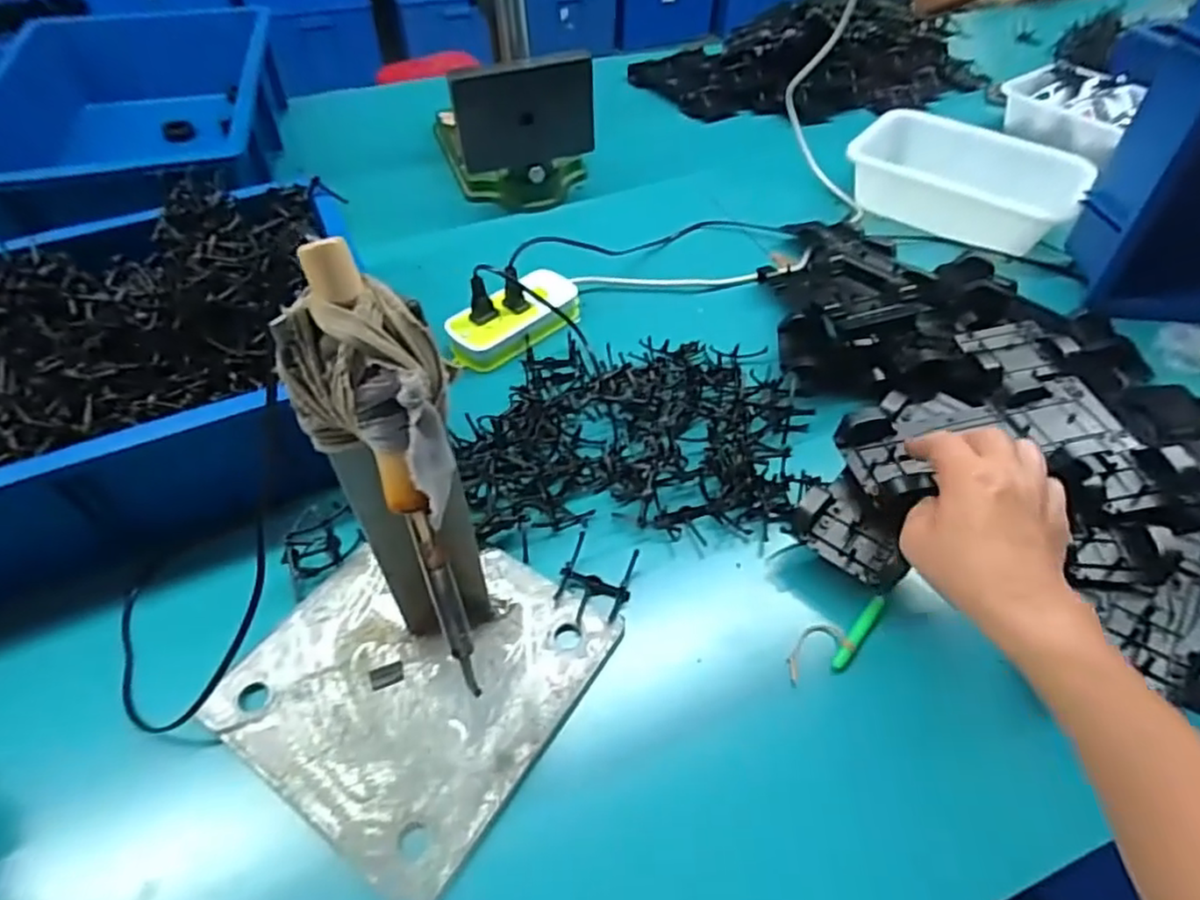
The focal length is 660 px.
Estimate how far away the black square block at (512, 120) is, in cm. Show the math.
Edge pixels: (456, 125), (593, 101)
True size ≈ 15.2 cm
Size in the image = √((593 − 456)² + (125 − 101)²) = 139 px
Depth = focal length × true size ÷ size in the image = 660 × 15.2 ÷ 139 = 72.2 cm
